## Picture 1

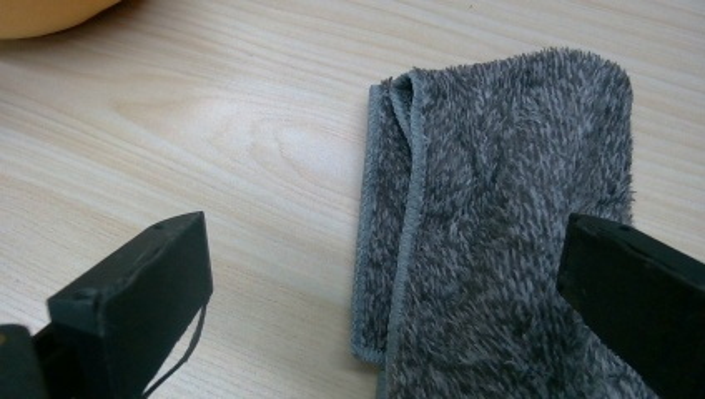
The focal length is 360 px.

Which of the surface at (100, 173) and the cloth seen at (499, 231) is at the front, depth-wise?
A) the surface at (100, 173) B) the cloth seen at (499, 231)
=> B) the cloth seen at (499, 231)
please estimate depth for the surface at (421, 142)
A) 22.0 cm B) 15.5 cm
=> B) 15.5 cm
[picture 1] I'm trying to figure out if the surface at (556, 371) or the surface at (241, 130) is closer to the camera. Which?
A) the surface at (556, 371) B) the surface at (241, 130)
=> A) the surface at (556, 371)
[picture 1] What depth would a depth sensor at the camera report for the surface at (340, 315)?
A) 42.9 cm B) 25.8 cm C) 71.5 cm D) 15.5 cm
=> D) 15.5 cm
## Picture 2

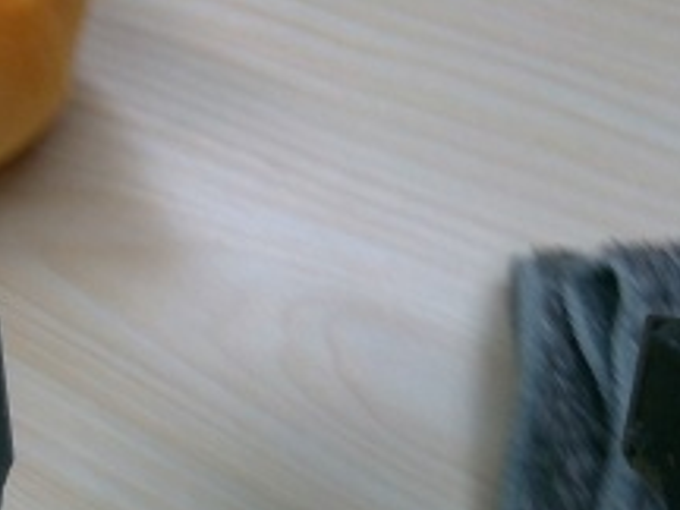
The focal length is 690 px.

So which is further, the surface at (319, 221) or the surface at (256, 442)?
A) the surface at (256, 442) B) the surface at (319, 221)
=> B) the surface at (319, 221)
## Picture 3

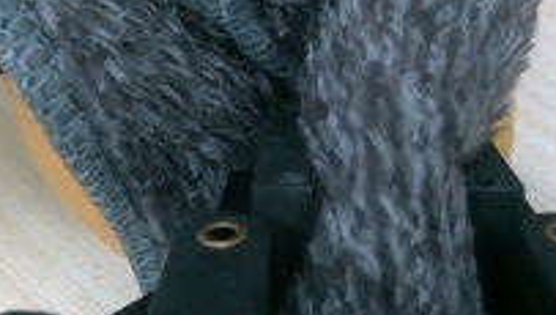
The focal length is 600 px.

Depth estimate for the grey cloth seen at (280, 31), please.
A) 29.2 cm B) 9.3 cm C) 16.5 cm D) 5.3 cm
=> B) 9.3 cm
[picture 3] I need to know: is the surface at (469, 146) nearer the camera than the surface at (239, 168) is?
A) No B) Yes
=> B) Yes
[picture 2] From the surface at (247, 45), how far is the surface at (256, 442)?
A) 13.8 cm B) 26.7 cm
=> A) 13.8 cm
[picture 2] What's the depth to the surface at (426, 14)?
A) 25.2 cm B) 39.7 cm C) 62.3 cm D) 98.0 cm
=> A) 25.2 cm
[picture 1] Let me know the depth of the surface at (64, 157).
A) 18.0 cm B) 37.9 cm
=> A) 18.0 cm
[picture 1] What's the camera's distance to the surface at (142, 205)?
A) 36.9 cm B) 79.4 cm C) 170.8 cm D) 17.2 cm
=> D) 17.2 cm
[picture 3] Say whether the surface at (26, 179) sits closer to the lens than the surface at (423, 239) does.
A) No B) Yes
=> A) No
